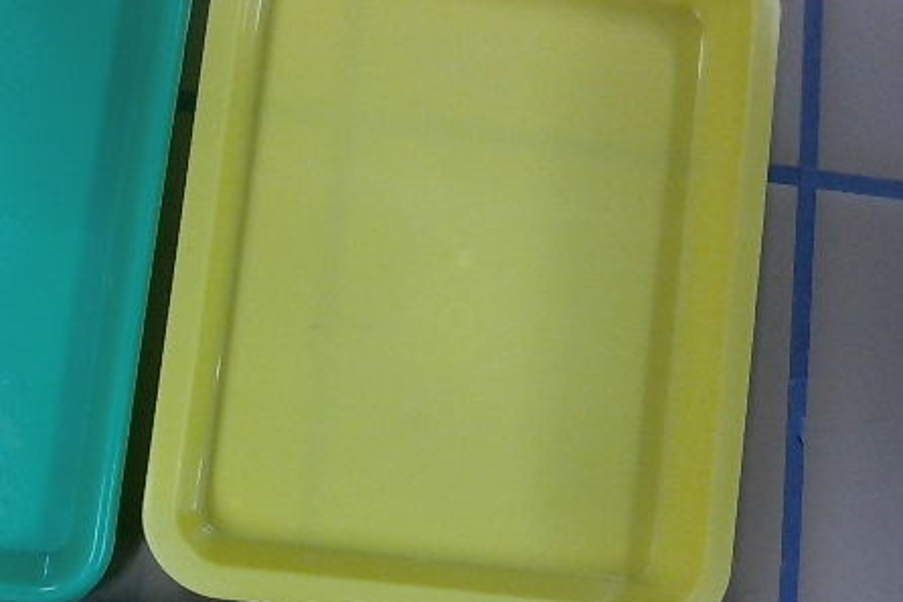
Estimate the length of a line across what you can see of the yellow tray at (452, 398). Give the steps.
Real size ≈ 26.0 cm
Edge pixels: (183, 228), (753, 285)
Size in pixels = sqrt((753 - 183)^2 + (285 - 228)^2) = 573 px
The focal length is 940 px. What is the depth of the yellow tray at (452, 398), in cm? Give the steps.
Distance from the camera = focal length * real size / size in pixels = 940 * 26.0 / 573 = 42.7 cm
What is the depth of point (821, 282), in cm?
46.8
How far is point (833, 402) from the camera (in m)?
0.465
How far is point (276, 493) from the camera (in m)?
0.430
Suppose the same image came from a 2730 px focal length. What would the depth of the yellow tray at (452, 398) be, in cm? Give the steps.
Distance from the camera = focal length * real size / size in pixels = 2730 * 26.0 / 573 = 123.9 cm
